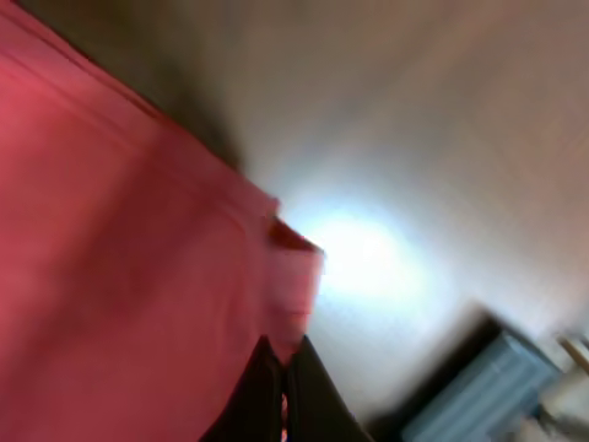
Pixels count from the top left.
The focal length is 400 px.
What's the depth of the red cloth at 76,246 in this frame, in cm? Approximately 18.6 cm.
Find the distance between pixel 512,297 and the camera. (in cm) It's 26.2 cm away.
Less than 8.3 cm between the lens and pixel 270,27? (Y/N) N
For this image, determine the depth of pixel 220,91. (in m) Roughly 0.174 m from the viewpoint.
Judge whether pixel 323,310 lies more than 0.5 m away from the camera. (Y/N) N
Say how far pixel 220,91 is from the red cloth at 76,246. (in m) The distance is about 0.100 m.
